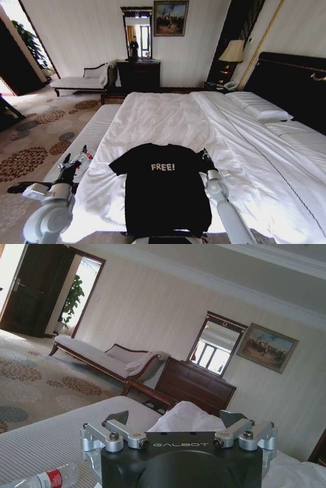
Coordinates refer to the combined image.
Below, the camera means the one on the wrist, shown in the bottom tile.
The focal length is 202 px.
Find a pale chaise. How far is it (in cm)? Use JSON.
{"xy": [105, 356], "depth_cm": 358.8}
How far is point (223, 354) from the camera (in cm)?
354.9
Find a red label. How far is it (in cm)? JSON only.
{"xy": [55, 478], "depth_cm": 55.4}
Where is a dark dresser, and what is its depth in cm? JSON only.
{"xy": [197, 387], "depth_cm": 320.1}
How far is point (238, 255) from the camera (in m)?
2.667
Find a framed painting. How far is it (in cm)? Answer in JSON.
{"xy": [266, 345], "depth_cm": 340.5}
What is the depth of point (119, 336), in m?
3.992
